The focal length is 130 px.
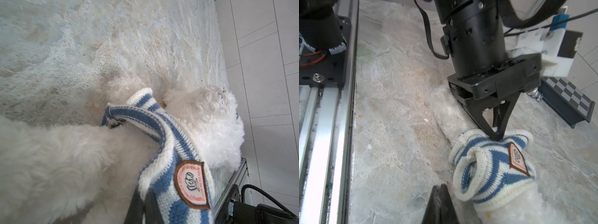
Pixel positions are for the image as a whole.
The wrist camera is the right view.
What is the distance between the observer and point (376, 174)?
7.08 inches

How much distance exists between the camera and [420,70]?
31.7 centimetres

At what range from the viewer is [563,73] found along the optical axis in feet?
0.554

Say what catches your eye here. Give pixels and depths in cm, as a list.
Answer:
- striped shirt [492, 174]: 13.4 cm

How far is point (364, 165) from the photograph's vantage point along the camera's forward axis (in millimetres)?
180

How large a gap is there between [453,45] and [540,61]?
7.9 cm

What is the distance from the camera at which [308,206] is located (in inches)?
5.37

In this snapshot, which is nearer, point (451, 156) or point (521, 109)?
point (451, 156)

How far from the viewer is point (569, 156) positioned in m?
0.351

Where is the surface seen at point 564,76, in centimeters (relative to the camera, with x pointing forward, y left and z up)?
(17.1, -14.0, 4.0)

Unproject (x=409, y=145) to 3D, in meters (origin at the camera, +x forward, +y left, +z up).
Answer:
(0.218, 0.071, -0.057)

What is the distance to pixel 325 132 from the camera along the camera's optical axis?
0.181m

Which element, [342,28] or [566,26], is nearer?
[566,26]

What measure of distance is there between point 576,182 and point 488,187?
323 millimetres

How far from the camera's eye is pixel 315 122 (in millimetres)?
184

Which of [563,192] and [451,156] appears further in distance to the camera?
[563,192]

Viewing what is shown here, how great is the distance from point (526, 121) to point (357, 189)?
0.396 metres

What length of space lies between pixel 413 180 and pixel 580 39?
0.272 m
